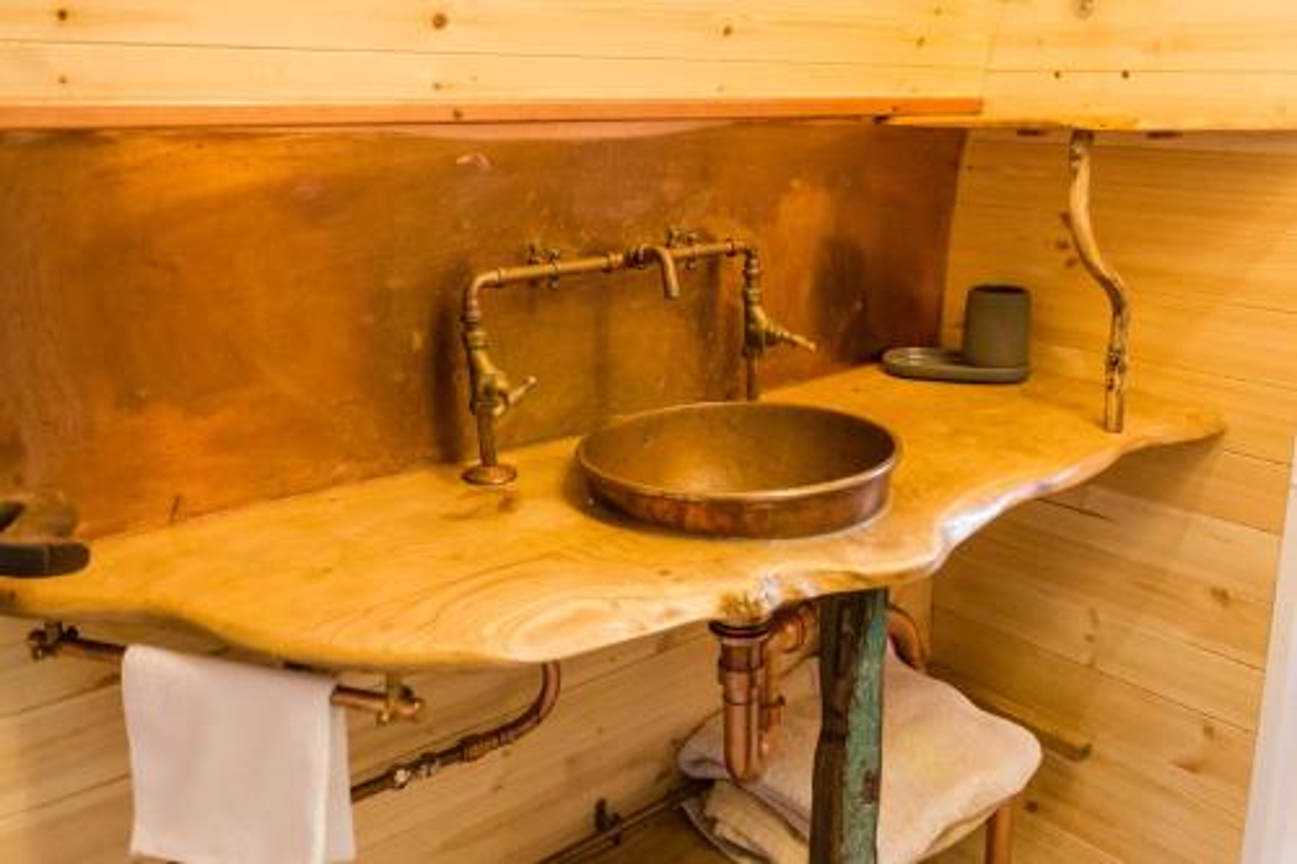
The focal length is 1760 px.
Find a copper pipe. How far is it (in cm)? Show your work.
Position in the image: (115, 655)
Edge pixels: (27, 639), (421, 712)
Size in pixels = √((421 − 27)² + (712 − 639)²) = 401 px
Actual size ≈ 39.0 cm
Depth = focal length × actual size ÷ size in pixels = 1760 × 39.0 ÷ 401 = 171.2 cm
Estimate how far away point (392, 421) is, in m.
2.030
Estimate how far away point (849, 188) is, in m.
2.417
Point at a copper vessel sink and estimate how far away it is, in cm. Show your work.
Position in the image: (743, 468)
Edge pixels: (577, 463), (891, 470)
Size in pixels = √((891 − 577)² + (470 − 463)²) = 314 px
Actual size ≈ 37.6 cm
Depth = focal length × actual size ÷ size in pixels = 1760 × 37.6 ÷ 314 = 210.8 cm
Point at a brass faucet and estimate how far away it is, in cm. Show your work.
Position in the image: (553, 268)
Edge pixels: (470, 374), (758, 268)
Size in pixels = √((758 − 470)² + (374 − 268)²) = 307 px
Actual size ≈ 34.4 cm
Depth = focal length × actual size ÷ size in pixels = 1760 × 34.4 ÷ 307 = 197.2 cm
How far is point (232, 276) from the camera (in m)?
1.873
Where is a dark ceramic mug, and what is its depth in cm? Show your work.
Position in the image: (997, 325)
Edge pixels: (994, 367), (1002, 286)
Size in pixels = √((1002 − 994)² + (367 − 286)²) = 81 px
Actual size ≈ 11.2 cm
Depth = focal length × actual size ÷ size in pixels = 1760 × 11.2 ÷ 81 = 243.4 cm
